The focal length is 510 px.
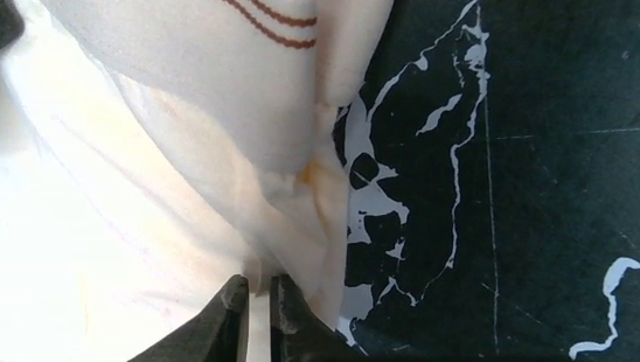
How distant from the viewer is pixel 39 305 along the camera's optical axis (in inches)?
7.84

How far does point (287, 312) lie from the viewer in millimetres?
107

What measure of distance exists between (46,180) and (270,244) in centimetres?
9.0

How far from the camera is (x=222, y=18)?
9.7 cm

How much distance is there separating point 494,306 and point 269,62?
0.079 metres

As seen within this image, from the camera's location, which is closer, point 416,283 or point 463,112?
point 463,112

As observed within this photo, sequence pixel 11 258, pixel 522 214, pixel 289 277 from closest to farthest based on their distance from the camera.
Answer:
pixel 522 214
pixel 289 277
pixel 11 258

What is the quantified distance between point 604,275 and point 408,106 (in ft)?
0.181

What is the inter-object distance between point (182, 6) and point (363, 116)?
0.045 meters

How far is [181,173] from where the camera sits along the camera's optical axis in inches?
4.96

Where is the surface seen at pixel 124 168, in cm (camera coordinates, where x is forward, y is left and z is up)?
(14.6, 5.7, 0.4)

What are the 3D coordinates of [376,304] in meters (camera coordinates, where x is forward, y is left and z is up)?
(0.140, -0.016, -0.034)

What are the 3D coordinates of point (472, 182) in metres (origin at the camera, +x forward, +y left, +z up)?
(0.114, -0.033, -0.001)

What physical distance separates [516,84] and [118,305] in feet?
0.485

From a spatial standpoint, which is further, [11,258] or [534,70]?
[11,258]

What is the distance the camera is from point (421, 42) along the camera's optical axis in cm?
10.6

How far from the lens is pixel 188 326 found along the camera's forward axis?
3.84 inches

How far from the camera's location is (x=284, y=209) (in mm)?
123

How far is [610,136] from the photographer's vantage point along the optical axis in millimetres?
99

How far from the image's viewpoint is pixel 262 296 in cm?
14.3

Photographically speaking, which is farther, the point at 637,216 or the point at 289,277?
the point at 289,277

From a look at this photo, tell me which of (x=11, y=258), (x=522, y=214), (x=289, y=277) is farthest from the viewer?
(x=11, y=258)
